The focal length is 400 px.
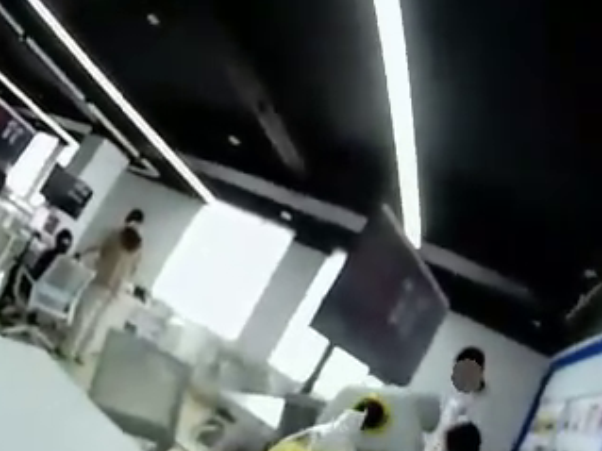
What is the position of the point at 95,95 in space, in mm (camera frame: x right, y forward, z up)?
(-2898, 4921, 1907)

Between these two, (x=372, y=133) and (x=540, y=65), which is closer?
(x=540, y=65)

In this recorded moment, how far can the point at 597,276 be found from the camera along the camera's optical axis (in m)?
2.726

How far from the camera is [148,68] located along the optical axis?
3.503 meters

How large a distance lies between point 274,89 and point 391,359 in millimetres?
2476

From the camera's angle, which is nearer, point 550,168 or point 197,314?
point 550,168

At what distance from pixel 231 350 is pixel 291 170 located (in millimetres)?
2311

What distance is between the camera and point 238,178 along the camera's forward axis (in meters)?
5.019

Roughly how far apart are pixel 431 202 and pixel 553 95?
1.665 m

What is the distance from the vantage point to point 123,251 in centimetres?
345.9

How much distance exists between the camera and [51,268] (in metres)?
2.751

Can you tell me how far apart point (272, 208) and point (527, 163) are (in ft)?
12.334

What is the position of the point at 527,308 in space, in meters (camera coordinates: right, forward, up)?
(2.275, 3.504, -0.787)

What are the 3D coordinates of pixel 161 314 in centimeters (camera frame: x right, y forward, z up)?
(-167.5, 448.7, -102.0)

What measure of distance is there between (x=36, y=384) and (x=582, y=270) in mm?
3731

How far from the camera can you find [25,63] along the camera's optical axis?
15.083ft

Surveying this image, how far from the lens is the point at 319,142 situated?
3.493 metres

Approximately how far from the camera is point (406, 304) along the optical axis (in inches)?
44.42

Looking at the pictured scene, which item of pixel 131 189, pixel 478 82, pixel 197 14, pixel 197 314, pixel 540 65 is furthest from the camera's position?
pixel 131 189

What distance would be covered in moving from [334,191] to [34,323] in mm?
3283

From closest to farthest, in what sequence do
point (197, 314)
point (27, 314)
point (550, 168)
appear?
1. point (550, 168)
2. point (27, 314)
3. point (197, 314)

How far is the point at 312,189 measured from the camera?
446.8 cm

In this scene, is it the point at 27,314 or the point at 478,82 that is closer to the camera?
the point at 478,82
